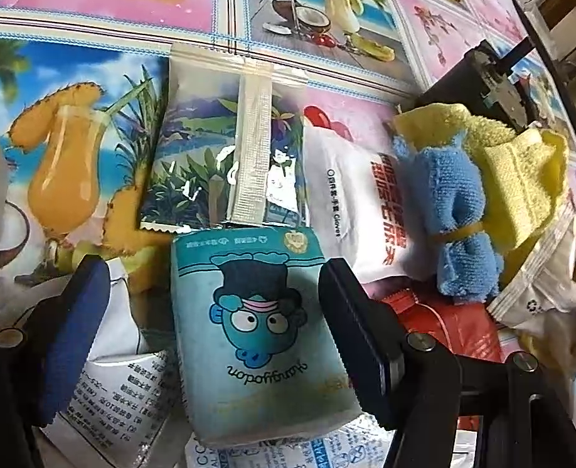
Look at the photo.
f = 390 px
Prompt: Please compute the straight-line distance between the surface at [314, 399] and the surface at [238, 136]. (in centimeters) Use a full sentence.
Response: distance from the surface at [314, 399] to the surface at [238, 136] is roughly 10.4 cm

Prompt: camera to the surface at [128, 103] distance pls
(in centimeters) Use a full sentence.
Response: The picture puts the surface at [128, 103] at a depth of 15.2 cm.

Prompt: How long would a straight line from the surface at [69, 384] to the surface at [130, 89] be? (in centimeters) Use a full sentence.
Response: Measured point to point, the surface at [69, 384] and the surface at [130, 89] are 13.1 cm apart.

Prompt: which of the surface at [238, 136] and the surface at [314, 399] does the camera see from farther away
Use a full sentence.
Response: Out of the surface at [238, 136] and the surface at [314, 399], the one further from the camera is the surface at [238, 136].

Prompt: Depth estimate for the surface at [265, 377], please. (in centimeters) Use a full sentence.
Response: The distance between the lens and the surface at [265, 377] is 10.3 cm.

